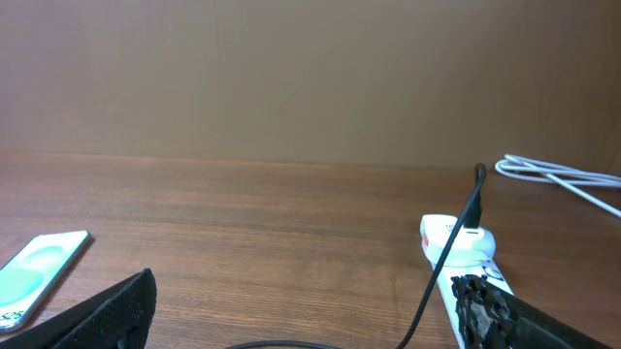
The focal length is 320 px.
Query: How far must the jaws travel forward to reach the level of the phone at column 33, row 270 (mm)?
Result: 199 millimeters
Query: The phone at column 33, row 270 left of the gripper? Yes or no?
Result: Yes
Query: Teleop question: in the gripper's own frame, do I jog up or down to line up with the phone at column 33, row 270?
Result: Down
